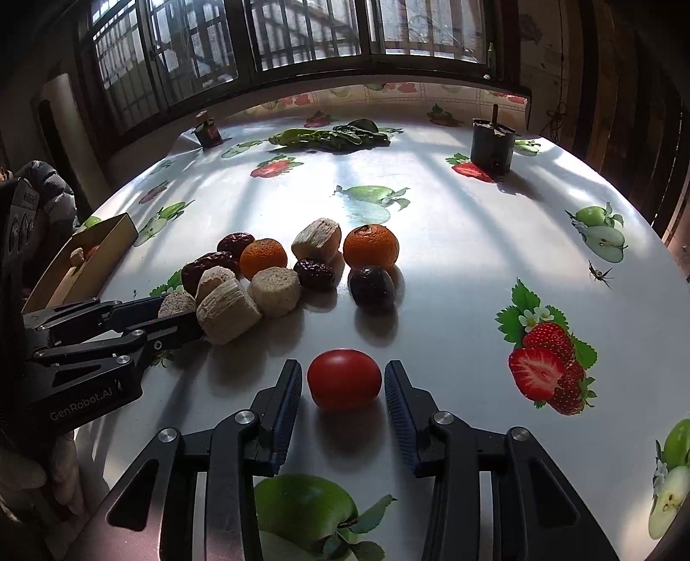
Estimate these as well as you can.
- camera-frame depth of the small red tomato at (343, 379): 10.3 cm
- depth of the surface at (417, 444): 6.7 cm
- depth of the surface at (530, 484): 4.2 cm
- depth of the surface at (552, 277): 15.1 cm
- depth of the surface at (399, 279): 16.7 cm
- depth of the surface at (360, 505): 8.8 cm
